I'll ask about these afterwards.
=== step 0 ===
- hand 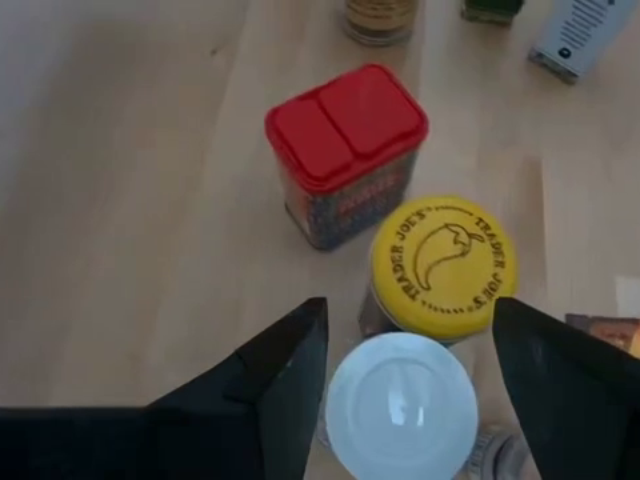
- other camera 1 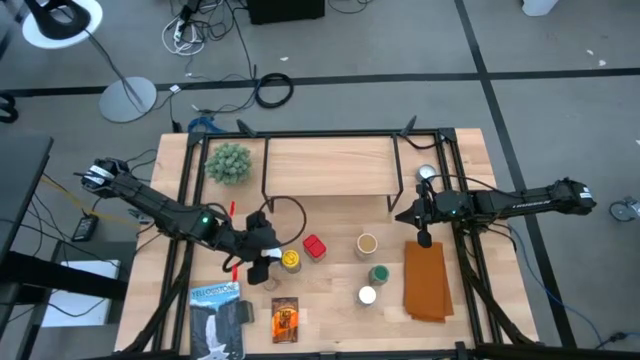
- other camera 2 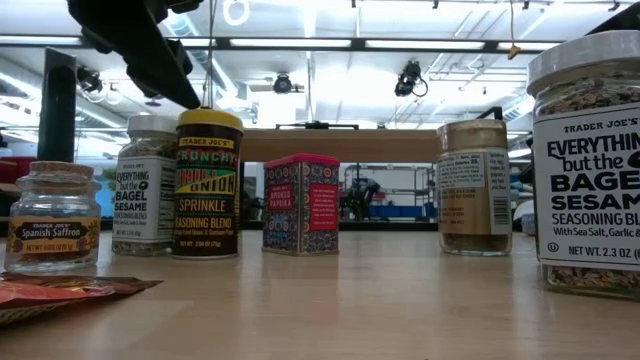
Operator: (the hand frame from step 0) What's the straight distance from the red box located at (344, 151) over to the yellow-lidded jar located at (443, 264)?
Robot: From the red box located at (344, 151) to the yellow-lidded jar located at (443, 264) it is 71mm.
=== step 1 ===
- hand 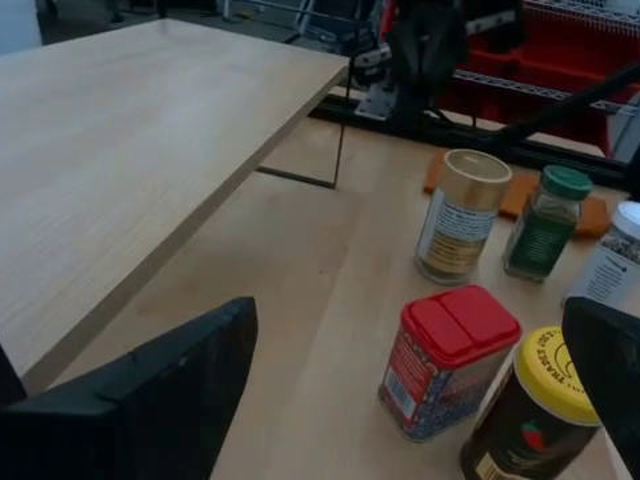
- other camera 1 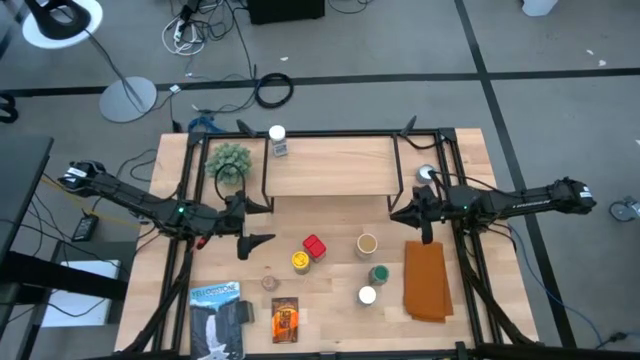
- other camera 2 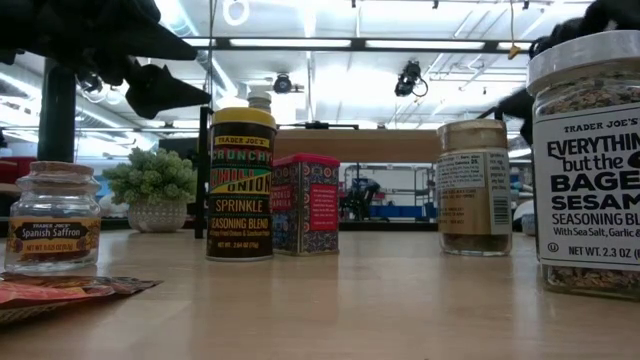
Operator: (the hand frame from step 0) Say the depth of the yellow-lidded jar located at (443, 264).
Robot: Measured from the camera, the yellow-lidded jar located at (443, 264) is 140mm away.
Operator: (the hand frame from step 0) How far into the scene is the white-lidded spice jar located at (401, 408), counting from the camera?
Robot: The z-distance from the camera to the white-lidded spice jar located at (401, 408) is 124mm.
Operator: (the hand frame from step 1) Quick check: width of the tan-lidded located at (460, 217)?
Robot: Measured across, the tan-lidded located at (460, 217) comes to 55mm.
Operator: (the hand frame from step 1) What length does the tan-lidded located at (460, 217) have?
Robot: The estimate for the length of the tan-lidded located at (460, 217) is 121mm.
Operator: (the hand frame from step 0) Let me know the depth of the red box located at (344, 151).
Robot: The distance from the camera to the red box located at (344, 151) is 181mm.
